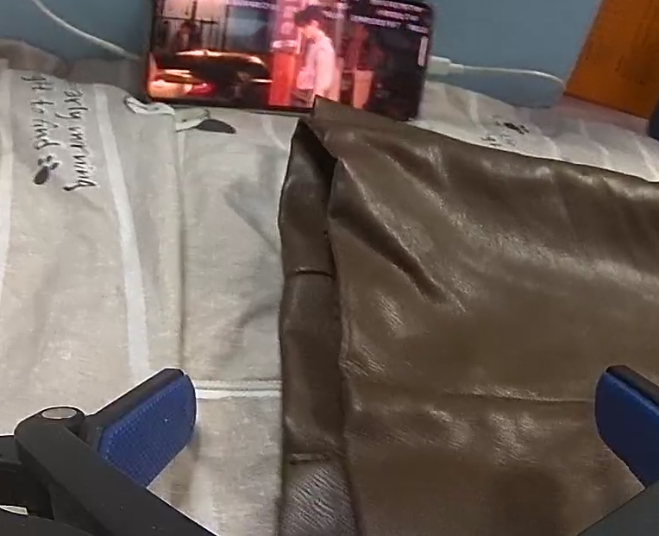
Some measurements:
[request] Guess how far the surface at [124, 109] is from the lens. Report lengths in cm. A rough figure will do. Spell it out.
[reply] Twenty-eight centimetres.
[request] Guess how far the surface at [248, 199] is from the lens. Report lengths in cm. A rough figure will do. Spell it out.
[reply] Twenty-five centimetres.
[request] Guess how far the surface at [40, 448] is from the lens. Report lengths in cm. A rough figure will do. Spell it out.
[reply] Nine centimetres.
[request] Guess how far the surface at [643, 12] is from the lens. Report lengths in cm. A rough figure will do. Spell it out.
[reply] Forty-eight centimetres.
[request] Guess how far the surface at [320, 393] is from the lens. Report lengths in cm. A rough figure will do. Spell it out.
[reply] Seventeen centimetres.
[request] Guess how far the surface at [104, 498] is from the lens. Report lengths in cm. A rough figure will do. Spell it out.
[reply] Eight centimetres.
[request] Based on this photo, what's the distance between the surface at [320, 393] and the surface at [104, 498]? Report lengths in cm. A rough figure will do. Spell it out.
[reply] Ten centimetres.
